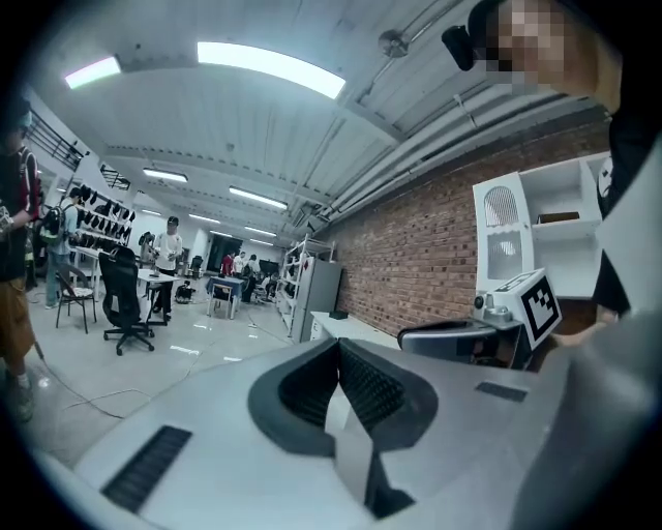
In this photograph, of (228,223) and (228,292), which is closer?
(228,292)

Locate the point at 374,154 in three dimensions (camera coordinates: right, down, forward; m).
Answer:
(0.538, -1.425, 1.765)

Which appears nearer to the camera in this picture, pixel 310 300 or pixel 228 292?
pixel 310 300

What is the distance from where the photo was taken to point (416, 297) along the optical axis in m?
1.323

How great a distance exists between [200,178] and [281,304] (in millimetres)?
3492

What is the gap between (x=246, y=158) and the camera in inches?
83.05

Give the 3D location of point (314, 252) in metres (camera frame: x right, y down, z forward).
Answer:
(-0.422, -0.265, 3.490)

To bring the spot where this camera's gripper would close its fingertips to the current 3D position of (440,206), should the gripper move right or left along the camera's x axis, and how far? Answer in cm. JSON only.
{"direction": "right", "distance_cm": 98.7}

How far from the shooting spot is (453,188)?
1131 millimetres

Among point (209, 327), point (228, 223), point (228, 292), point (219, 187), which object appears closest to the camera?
point (209, 327)

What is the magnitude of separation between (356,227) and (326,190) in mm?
997

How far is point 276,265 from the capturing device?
4.567 m

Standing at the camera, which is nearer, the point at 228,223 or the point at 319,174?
the point at 319,174

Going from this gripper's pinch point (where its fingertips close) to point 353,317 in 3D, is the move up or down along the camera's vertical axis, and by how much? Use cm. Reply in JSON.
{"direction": "down", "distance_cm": 68.7}

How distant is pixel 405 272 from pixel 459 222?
68.7 cm

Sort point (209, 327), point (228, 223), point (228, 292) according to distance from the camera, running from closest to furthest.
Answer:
point (209, 327), point (228, 292), point (228, 223)

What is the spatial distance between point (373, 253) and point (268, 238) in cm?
382.5

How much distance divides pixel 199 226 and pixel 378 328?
19.204 feet

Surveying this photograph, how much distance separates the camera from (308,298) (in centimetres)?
232.5

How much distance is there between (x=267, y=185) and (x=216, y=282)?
6.769 ft

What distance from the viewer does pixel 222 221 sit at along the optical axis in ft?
13.691

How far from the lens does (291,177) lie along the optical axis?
2.556 metres

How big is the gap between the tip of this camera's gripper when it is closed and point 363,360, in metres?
0.031

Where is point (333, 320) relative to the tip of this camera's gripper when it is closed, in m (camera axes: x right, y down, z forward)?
(-0.009, 0.600, 1.630)

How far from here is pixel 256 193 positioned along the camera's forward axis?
2919 millimetres

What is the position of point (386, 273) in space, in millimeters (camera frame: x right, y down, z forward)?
(604, 115, 1741)

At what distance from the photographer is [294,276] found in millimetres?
3100
